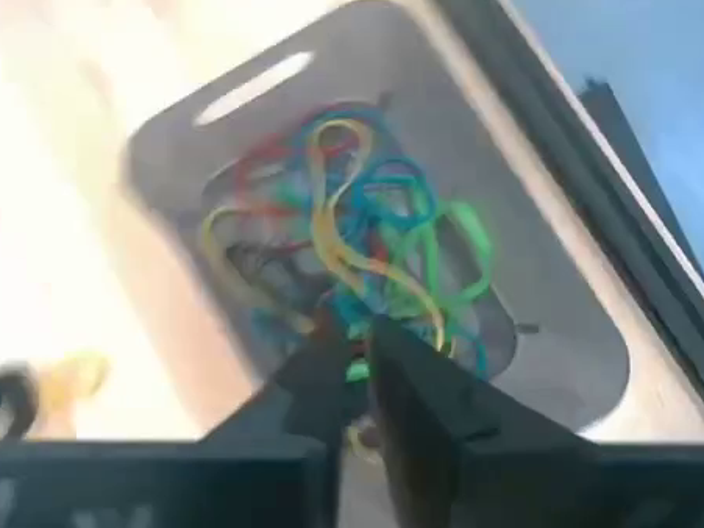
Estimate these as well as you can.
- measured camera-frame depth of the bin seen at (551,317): 11.3 inches.
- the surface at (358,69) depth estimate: 9.9 inches.
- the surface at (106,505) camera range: 1.3 inches.
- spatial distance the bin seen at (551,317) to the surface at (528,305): 0.6 inches.
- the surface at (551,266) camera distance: 11.4 inches.
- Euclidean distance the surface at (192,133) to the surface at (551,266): 8.0 inches.
